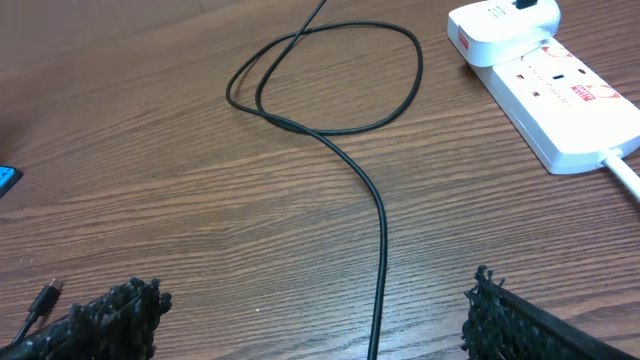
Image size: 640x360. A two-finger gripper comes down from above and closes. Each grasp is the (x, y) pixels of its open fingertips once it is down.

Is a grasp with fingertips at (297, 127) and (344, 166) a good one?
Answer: No

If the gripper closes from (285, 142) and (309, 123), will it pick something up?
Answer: Yes

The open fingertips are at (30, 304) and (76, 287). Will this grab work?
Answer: Yes

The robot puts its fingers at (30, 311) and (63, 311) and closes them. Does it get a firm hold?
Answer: Yes

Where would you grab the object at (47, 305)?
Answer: [[22, 353], [63, 272]]

